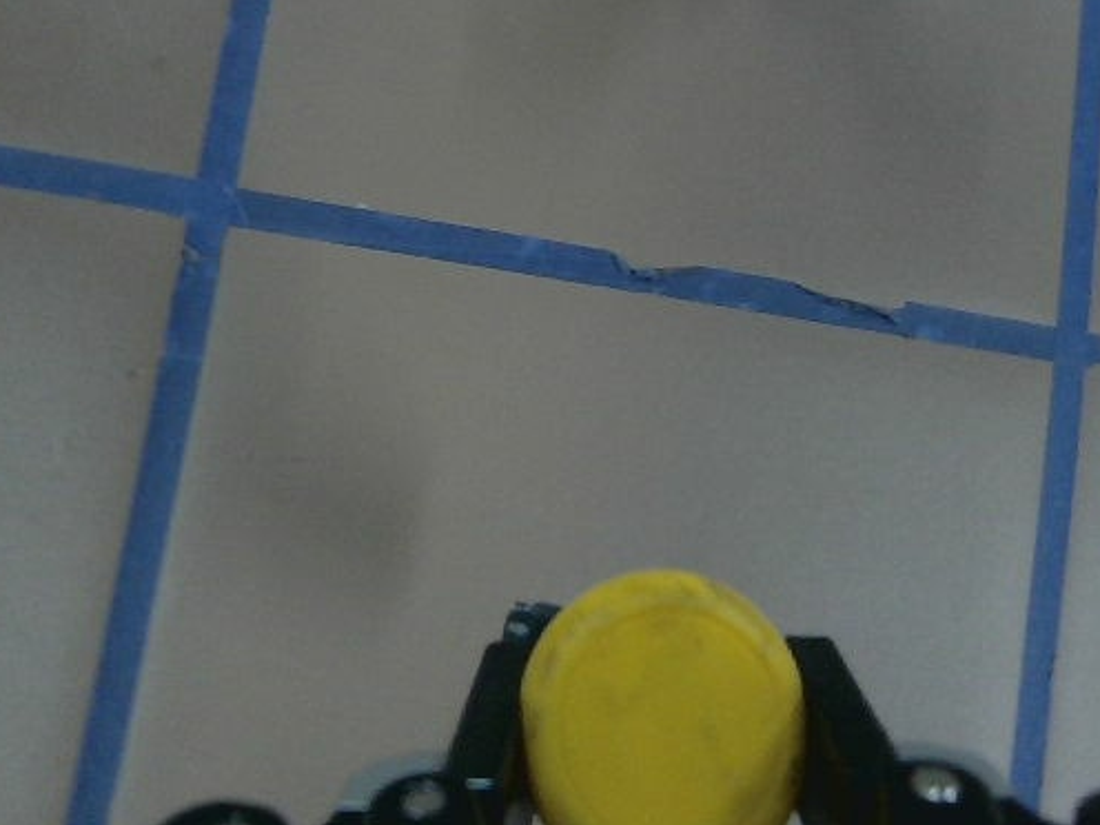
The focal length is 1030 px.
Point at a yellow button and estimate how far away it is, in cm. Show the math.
Location: (659, 690)
Edge pixels: (524, 716), (803, 716)
Apparent size = 803 - 524 = 279 px
Real size ≈ 3.7 cm
Depth = focal length * real size / apparent size = 1030 * 3.7 / 279 = 13.7 cm
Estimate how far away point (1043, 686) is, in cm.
28.3
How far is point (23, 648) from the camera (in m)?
0.24
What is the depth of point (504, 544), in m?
0.26
